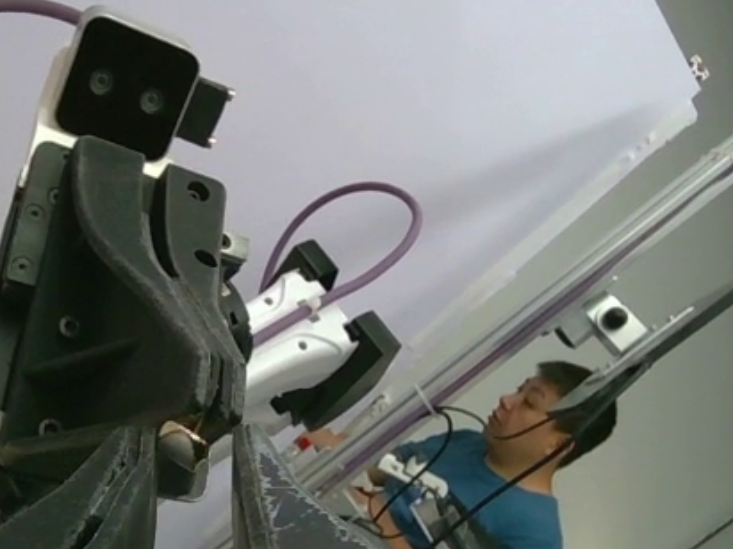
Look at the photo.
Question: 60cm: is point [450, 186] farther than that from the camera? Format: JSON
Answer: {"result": true}

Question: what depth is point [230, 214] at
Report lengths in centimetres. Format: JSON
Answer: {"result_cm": 80.6}

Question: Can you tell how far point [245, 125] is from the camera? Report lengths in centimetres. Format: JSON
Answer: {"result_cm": 78.0}

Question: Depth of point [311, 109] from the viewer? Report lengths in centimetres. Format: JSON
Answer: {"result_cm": 79.8}

